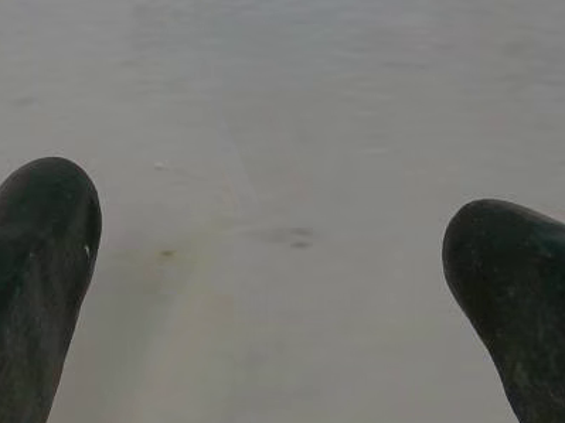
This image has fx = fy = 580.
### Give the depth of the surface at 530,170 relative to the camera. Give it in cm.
Approx. 28.3 centimeters

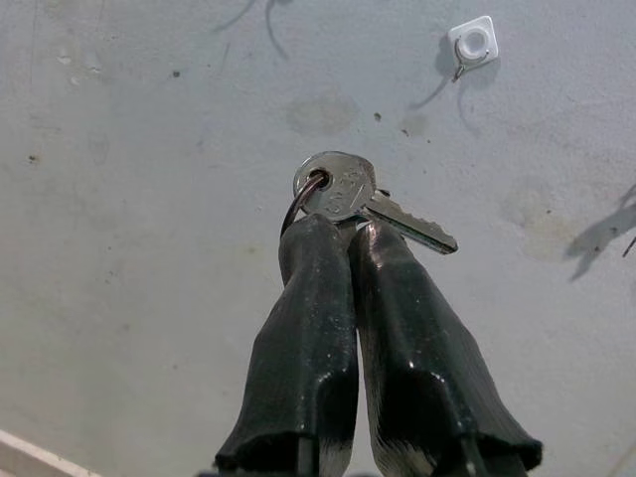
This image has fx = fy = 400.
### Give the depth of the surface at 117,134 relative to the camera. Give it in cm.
Approx. 50.7 centimeters

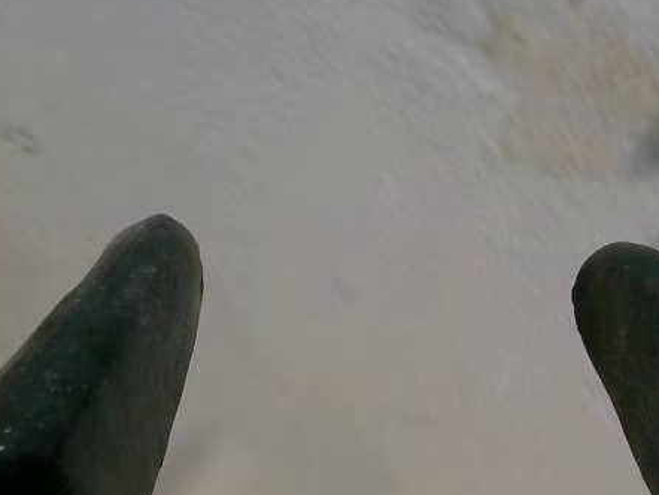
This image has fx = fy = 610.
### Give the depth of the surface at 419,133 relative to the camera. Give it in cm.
Approx. 21.9 centimeters

